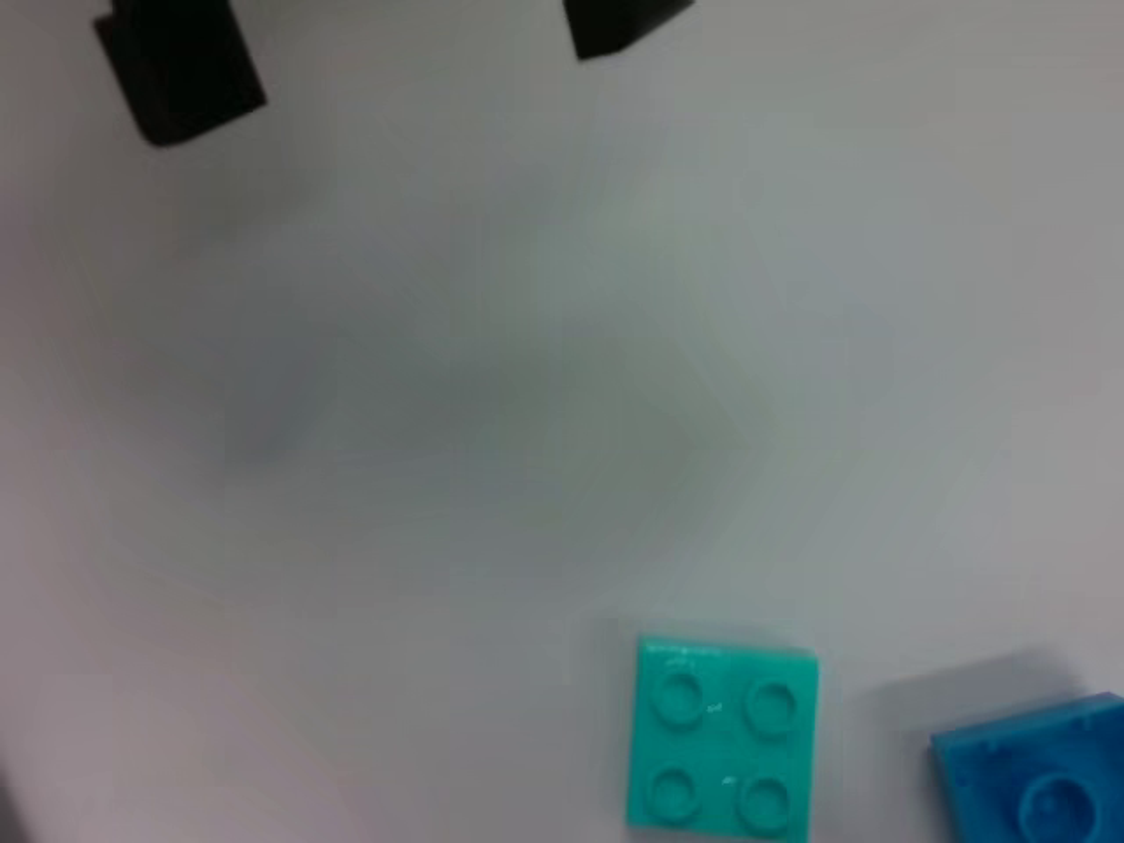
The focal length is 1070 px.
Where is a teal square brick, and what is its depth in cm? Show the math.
Location: (724, 715)
Opposite edges: (632, 734), (814, 746)
Apparent size = √((814 − 632)² + (746 − 734)²) = 182 px
Physical size ≈ 3.1 cm
Distance from the camera = focal length × physical size / apparent size = 1070 × 3.1 / 182 = 18.2 cm
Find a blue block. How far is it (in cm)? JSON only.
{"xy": [1037, 777], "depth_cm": 17.8}
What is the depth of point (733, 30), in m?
0.198
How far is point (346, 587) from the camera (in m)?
0.201
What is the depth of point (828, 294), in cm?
19.4
